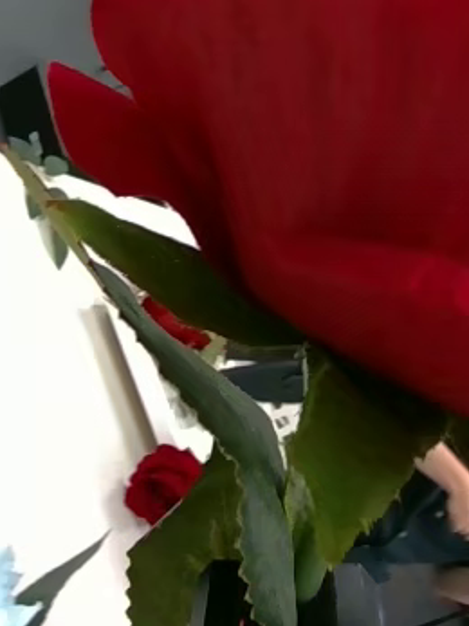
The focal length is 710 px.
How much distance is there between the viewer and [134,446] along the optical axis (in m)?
0.77

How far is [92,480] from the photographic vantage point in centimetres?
68.0

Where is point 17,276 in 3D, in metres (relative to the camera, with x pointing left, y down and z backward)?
(0.210, -0.037, -0.705)

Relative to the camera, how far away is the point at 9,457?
0.59 metres

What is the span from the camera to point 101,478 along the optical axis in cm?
69.3

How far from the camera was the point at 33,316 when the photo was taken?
704mm

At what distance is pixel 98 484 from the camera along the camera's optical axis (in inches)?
27.07

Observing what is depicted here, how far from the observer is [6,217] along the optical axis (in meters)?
0.73

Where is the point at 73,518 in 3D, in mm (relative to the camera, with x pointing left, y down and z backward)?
(135, 171, -633)

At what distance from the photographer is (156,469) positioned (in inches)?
27.70

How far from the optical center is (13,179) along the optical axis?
0.77 m
